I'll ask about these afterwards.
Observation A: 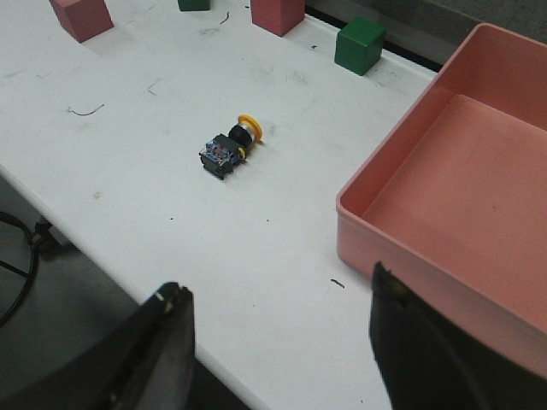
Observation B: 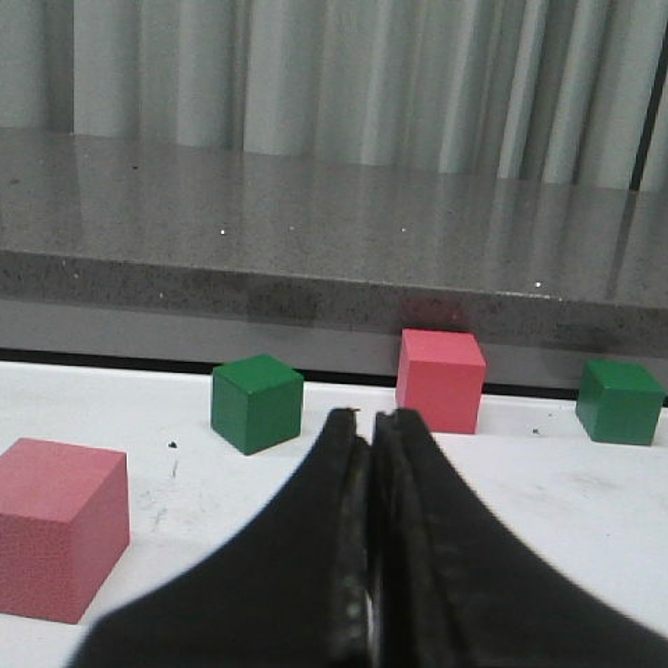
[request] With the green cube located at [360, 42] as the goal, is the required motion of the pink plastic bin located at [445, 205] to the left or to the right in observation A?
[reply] Left
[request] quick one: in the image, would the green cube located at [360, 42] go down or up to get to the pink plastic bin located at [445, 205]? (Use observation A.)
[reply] Down
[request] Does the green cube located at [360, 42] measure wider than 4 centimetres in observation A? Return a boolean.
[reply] True
